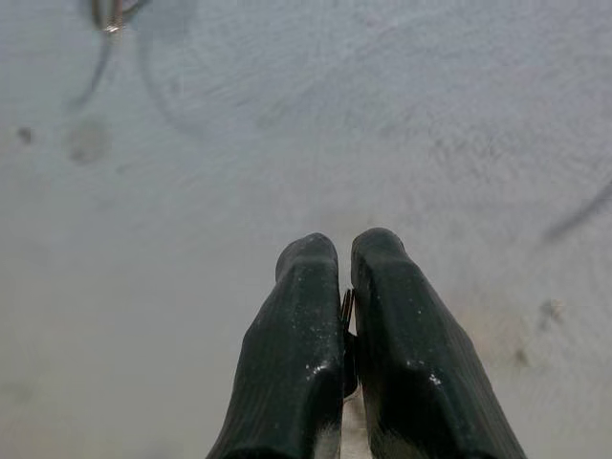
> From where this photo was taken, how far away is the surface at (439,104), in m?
About 0.159 metres
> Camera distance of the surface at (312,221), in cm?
About 19.0 centimetres
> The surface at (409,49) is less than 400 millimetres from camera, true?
Yes
